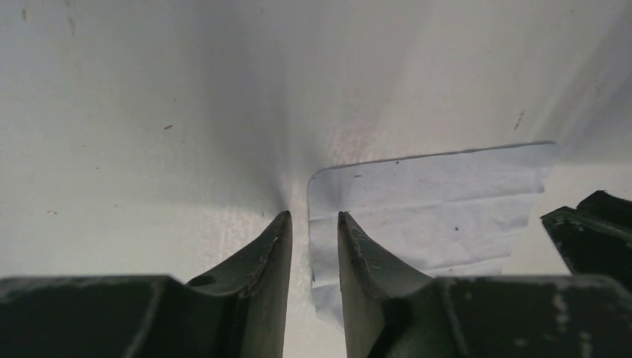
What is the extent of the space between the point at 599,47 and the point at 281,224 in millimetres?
154

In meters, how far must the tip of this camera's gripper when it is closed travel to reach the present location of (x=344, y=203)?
0.02

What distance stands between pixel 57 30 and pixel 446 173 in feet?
0.53

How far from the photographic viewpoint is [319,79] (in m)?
0.12

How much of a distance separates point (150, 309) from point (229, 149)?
100mm

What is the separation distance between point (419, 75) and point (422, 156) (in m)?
0.04

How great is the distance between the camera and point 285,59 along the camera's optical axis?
112mm

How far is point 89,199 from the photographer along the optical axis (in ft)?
0.41

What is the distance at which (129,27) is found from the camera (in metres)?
0.10

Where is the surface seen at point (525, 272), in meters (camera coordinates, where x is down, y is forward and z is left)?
(0.068, 0.234, -0.154)

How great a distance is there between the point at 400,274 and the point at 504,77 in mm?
106

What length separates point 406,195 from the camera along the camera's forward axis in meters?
0.16

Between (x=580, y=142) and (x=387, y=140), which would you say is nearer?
(x=387, y=140)

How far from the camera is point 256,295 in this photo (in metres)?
0.06

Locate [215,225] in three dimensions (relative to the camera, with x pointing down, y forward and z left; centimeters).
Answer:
(2.1, 14.8, 4.7)

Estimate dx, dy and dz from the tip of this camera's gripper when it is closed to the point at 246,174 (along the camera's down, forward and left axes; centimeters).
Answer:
(-2.0, -1.4, 2.9)

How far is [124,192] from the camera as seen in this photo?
0.420 ft

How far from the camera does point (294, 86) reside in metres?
0.12

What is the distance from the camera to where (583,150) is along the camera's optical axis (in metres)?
0.17

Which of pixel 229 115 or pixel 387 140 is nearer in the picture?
pixel 229 115

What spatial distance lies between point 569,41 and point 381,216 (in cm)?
11.0

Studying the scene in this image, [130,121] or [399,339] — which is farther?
[130,121]

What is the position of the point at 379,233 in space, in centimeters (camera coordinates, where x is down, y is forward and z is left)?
(2.9, 17.4, -3.4)

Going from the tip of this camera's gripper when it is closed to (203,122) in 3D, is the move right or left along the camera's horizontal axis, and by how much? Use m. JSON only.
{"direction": "left", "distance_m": 0.041}

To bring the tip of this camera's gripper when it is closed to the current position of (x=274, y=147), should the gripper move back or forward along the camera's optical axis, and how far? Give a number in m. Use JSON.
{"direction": "back", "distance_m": 0.018}

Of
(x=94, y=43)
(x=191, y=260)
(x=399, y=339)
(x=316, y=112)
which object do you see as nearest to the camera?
(x=399, y=339)

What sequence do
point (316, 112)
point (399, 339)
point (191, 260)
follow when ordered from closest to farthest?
point (399, 339), point (316, 112), point (191, 260)
